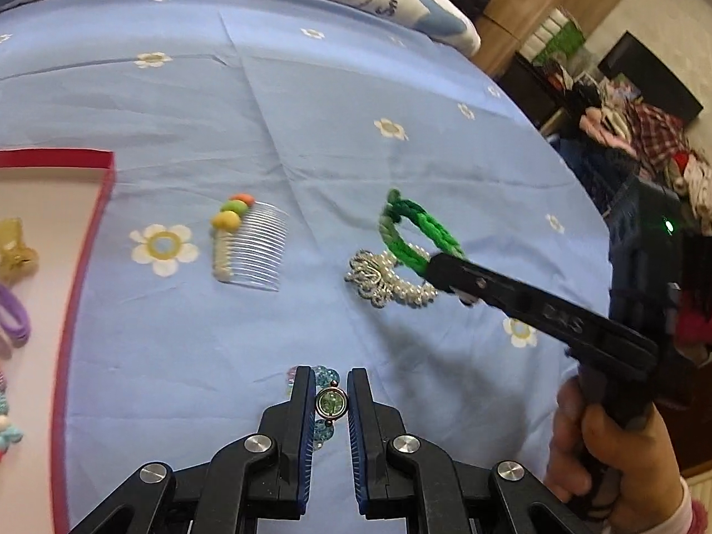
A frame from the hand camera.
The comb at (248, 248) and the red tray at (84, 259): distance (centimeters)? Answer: 11.7 centimetres
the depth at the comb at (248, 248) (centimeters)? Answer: 24.0 centimetres
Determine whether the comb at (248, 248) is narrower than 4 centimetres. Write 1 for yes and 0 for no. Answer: 0
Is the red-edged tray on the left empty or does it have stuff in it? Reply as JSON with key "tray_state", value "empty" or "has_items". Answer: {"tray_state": "has_items"}
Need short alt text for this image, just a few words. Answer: Grippers and hair accessories on a blue floral cloth
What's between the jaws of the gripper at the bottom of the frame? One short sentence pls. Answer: A beaded piece with teal beads and a round green centerpiece is between the jaws.
